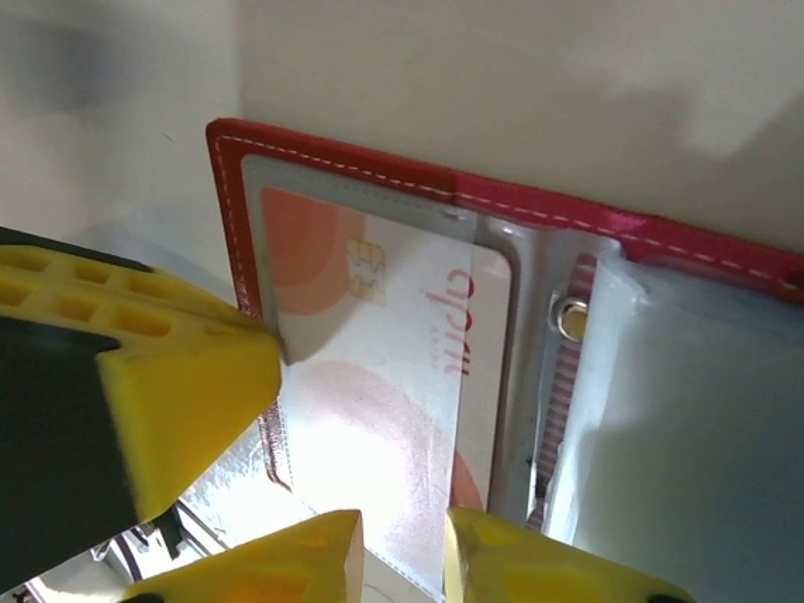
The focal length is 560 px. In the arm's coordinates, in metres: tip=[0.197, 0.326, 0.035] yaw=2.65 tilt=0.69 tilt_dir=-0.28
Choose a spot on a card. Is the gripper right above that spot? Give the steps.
Card: pixel (385, 352)
Spot straight below the gripper: (457, 481)
Error right in the image ≈ -0.017 m
Error up in the image ≈ 0.021 m
Image right, in the arm's axes = (cos(yaw), sin(yaw)) = (cos(2.65), sin(2.65)) = (-0.882, 0.472)
Image up, in the arm's axes = (-sin(yaw), cos(yaw)) = (-0.472, -0.882)
Move = error right × image right + error up × image up = -0.017 × (-0.882, 0.472) + 0.021 × (-0.472, -0.882) = (0.005, -0.027) m
New position = tip + move = (0.197, 0.326) + (0.005, -0.027) = (0.202, 0.299) m
Length of the move = √(0.005² + (-0.027)²) = 0.027 m
Lined up (within 0.02 m)? 0.027 ≥ 0.02, so no
